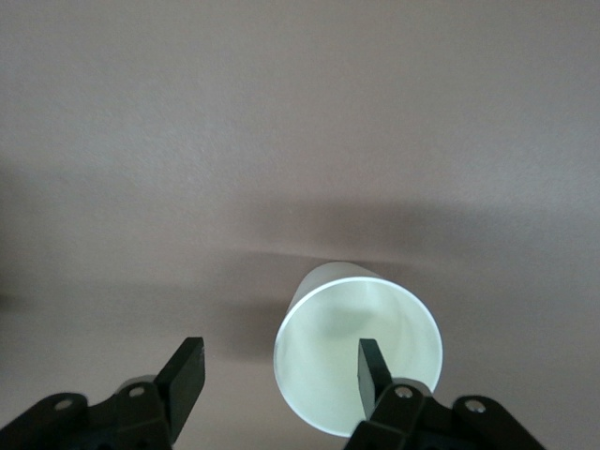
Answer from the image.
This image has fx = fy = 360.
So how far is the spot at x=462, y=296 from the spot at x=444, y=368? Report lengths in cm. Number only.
5.3
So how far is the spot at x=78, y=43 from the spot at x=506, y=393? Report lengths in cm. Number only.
36.8
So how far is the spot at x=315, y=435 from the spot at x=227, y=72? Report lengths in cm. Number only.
25.3
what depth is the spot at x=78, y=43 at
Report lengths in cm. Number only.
22.2
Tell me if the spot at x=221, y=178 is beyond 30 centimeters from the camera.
no
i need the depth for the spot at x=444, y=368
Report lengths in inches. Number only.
10.0
